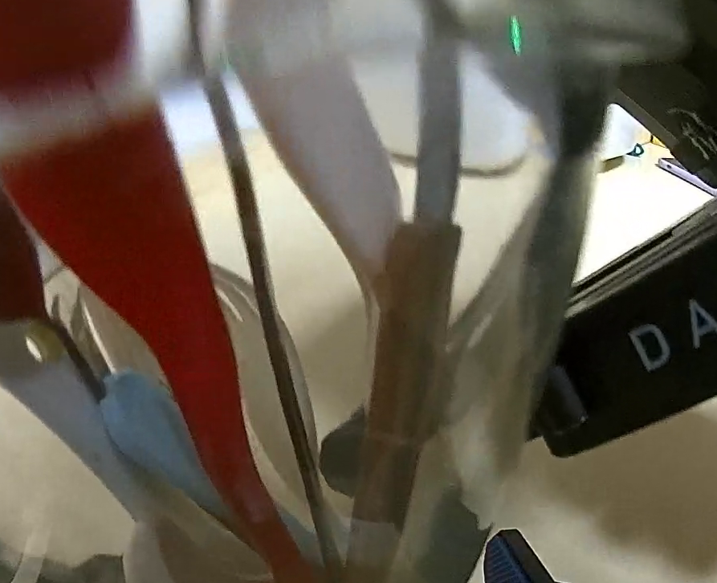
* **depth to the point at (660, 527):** 14 cm
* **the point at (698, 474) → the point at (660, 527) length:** 4 cm
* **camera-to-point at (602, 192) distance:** 43 cm
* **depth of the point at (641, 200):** 41 cm
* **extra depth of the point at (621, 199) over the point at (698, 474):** 25 cm
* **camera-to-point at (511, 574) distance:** 9 cm
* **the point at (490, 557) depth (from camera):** 10 cm
